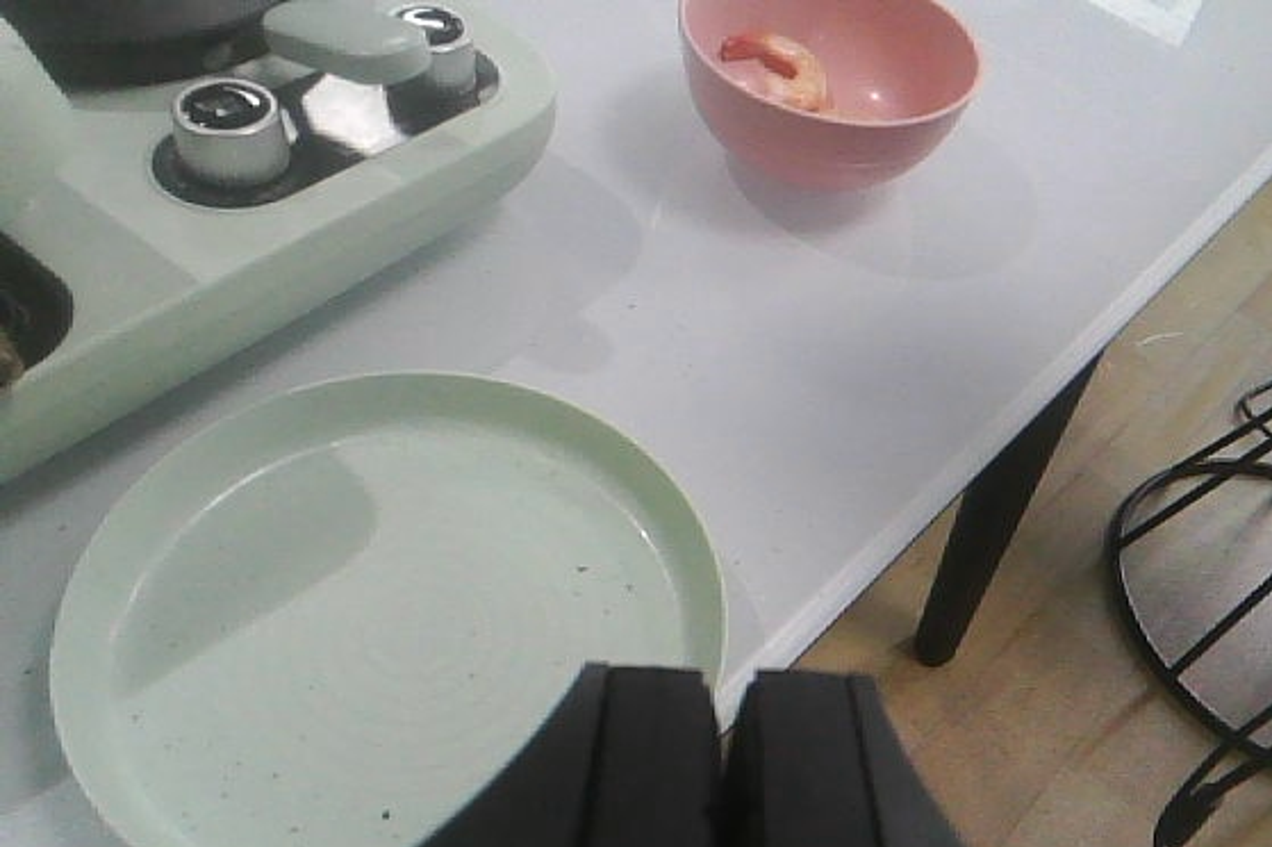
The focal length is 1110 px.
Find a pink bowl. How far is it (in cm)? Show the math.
Position in the image: (902, 67)
Edges: (692, 94), (970, 94)
Size in the image = 970 - 692 = 278 px
Physical size ≈ 12.3 cm
Distance from the camera = focal length × physical size / size in the image = 1110 × 12.3 / 278 = 49.1 cm
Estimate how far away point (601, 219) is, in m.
0.48
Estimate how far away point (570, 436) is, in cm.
38.2
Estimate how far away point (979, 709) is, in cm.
130.2
